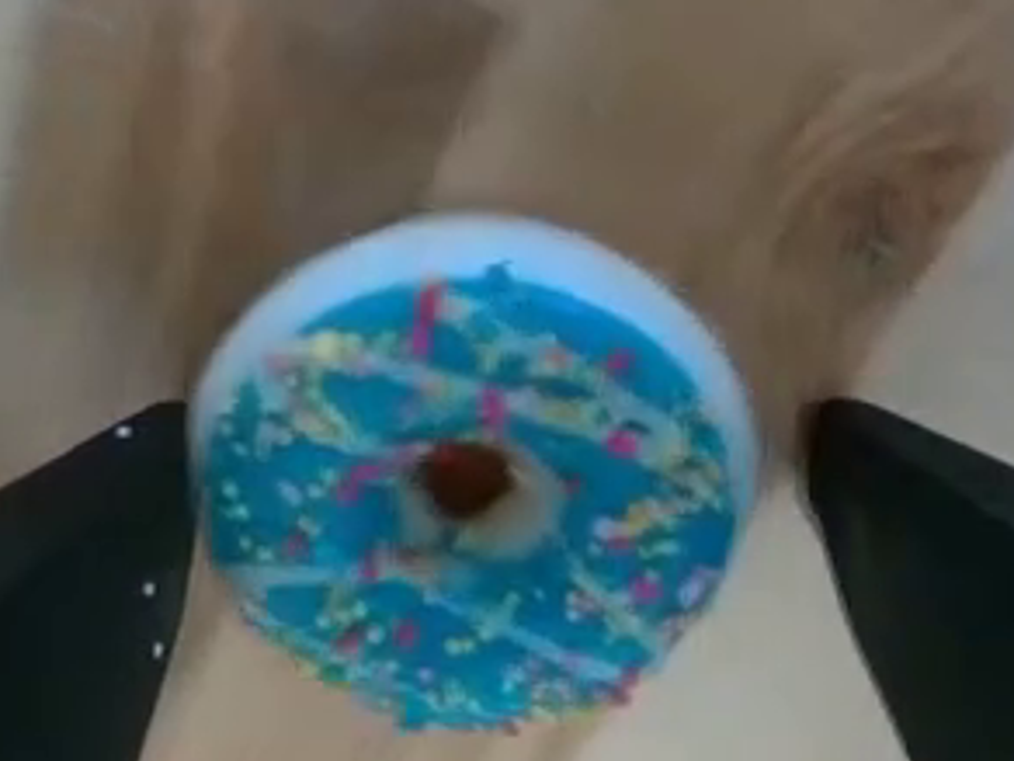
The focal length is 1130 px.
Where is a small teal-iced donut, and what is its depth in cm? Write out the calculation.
Location: (470, 425)
Opposite edges: (262, 299), (680, 633)
Apparent size = sqrt((680 - 262)^2 + (633 - 299)^2) = 535 px
Actual size: about 4.4 cm
Depth = focal length * actual size / apparent size = 1130 * 4.4 / 535 = 9.3 cm
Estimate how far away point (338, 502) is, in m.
0.092
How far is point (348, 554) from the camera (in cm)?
9.4
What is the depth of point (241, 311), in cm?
10.4
